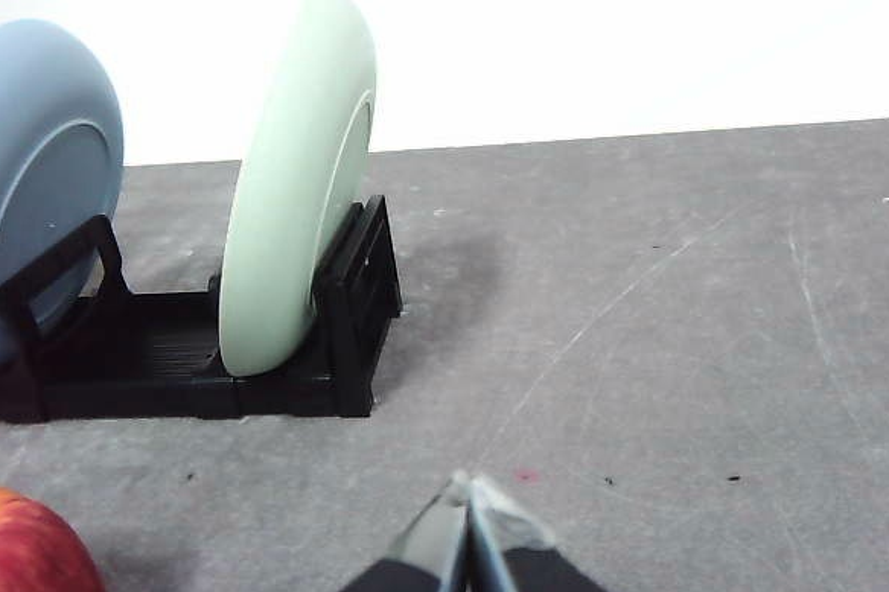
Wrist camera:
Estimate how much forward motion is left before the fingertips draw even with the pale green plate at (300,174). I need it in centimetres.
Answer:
17.0
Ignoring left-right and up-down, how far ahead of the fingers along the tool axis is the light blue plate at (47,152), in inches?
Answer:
9.4
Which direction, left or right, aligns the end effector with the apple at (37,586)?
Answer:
left
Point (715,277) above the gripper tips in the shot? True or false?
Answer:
True
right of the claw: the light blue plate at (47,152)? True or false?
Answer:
False
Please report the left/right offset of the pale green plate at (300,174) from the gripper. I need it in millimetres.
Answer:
left by 68
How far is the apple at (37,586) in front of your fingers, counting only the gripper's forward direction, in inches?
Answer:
2.3
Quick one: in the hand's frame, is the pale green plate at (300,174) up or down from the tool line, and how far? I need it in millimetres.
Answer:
up by 43
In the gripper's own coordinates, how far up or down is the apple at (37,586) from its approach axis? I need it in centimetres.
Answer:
down by 6.9
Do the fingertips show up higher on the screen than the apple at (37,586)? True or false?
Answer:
True
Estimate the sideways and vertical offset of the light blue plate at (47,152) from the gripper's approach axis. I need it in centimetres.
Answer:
left by 20.7, up by 4.6
